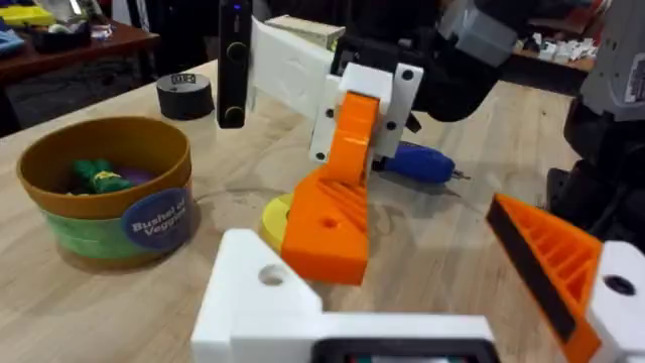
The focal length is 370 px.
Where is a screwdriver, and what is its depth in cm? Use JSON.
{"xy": [418, 160], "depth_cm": 47.7}
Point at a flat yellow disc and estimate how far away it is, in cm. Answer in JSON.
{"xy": [272, 216], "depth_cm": 40.0}
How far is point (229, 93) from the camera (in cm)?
36.2
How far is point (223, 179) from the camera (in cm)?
47.1
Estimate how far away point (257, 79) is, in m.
0.347
